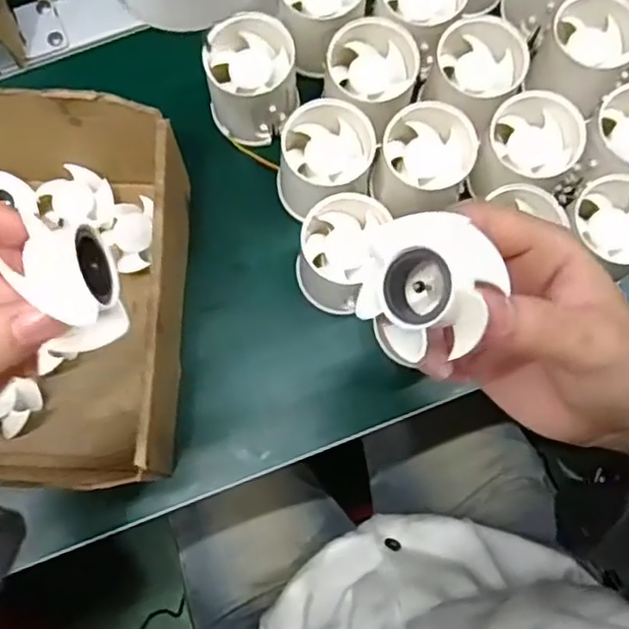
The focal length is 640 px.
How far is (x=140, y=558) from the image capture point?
105.5cm

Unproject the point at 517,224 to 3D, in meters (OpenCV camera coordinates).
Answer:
(0.069, -0.029, 0.225)

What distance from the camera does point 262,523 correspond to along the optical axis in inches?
20.93

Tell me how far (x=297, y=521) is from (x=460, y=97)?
35.8cm

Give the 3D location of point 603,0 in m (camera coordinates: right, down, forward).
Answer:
(0.167, -0.178, 0.400)

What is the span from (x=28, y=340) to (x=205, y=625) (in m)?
0.44

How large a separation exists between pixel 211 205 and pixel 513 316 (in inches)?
10.00

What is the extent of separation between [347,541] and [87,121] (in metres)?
0.34

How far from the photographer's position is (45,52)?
1.411 ft

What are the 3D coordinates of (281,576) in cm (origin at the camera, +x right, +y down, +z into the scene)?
(-2.9, 22.4, 51.5)

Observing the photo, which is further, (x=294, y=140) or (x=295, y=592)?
(x=295, y=592)

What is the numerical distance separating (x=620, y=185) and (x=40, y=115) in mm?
326

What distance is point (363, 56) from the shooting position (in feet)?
1.29

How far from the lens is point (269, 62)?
1.268 feet

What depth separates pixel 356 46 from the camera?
39.7 cm

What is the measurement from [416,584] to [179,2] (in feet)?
1.25

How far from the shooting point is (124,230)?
38.3 cm

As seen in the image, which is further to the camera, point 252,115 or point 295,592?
point 295,592

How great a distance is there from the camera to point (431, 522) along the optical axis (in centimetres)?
48.1

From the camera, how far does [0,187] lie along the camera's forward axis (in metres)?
0.38
